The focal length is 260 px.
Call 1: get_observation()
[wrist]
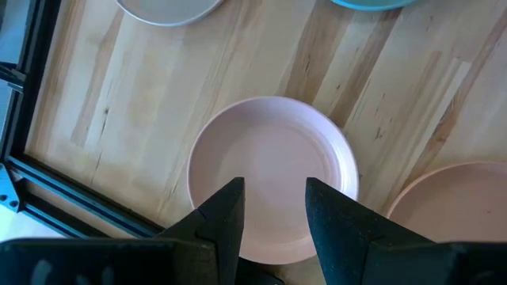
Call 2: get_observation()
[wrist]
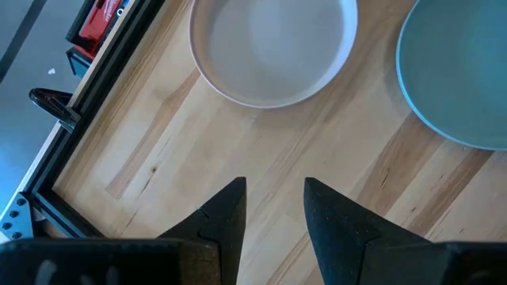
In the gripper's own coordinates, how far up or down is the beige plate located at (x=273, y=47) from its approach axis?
2.3 inches up

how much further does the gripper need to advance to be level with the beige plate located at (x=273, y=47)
approximately 8.8 inches

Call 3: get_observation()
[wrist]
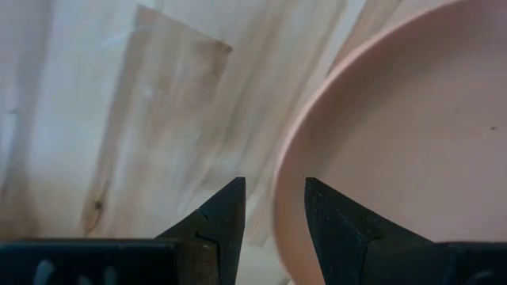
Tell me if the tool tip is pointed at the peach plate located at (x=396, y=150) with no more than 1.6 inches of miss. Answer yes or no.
no

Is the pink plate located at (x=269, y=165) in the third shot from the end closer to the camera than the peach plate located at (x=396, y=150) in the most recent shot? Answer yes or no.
no

